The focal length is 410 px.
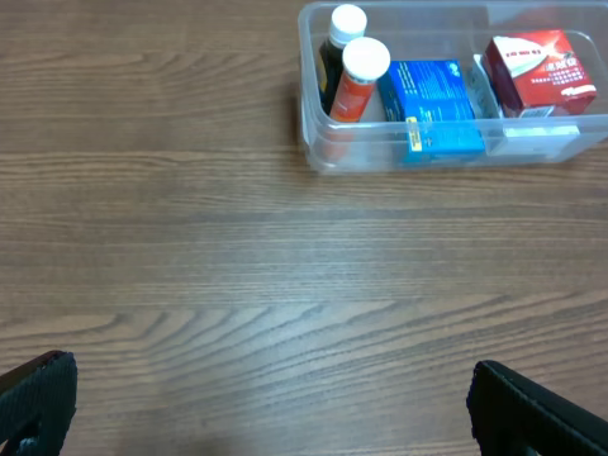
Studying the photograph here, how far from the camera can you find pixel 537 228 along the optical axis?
0.439 metres

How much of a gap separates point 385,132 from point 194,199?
0.612 ft

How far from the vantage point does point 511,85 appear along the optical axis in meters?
0.410

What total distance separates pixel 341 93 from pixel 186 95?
185 mm

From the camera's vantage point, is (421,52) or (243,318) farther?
(421,52)

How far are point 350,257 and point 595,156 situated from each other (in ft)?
1.024

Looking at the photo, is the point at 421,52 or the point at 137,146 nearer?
the point at 137,146

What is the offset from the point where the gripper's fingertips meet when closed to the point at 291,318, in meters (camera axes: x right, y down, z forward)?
(-0.003, 0.047, 0.275)

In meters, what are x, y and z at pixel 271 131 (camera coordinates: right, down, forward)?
(-0.034, -0.101, 0.431)

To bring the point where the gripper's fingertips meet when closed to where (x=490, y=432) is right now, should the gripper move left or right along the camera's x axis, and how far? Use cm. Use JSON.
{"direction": "right", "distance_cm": 4.8}

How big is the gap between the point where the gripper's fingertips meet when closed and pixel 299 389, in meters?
0.277

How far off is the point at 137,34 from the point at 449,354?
463 millimetres

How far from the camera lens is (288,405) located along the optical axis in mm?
346

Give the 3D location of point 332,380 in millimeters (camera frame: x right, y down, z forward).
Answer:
(24, 132, 358)

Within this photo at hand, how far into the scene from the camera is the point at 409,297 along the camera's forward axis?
394 millimetres

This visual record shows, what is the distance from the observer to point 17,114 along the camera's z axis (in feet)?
1.291

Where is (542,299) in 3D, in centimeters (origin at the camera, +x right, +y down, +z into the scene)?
(23.0, 6.9, 41.4)

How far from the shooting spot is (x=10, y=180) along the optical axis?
37.0cm

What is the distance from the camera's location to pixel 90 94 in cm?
41.3

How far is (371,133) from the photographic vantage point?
1.110ft

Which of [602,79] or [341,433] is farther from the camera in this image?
[602,79]

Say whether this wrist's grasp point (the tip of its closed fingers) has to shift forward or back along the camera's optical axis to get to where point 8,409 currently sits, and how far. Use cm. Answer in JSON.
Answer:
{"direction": "back", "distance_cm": 2.6}

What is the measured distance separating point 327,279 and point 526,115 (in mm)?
247

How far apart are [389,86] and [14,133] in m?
0.384

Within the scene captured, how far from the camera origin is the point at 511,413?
8.3 centimetres

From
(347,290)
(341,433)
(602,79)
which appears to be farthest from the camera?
(602,79)

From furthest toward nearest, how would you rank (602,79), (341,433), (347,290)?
(602,79), (347,290), (341,433)
